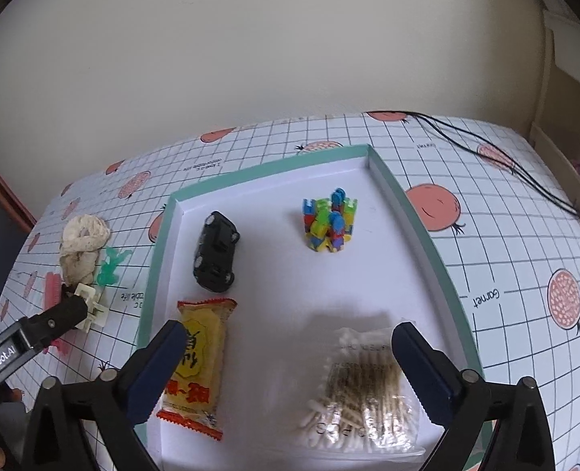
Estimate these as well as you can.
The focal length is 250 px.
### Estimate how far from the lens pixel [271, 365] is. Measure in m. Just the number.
0.156

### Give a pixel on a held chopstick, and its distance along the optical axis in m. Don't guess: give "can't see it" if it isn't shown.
can't see it

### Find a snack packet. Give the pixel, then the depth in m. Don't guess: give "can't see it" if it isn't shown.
[198, 363], 0.138 meters

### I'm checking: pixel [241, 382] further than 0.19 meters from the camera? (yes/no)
No

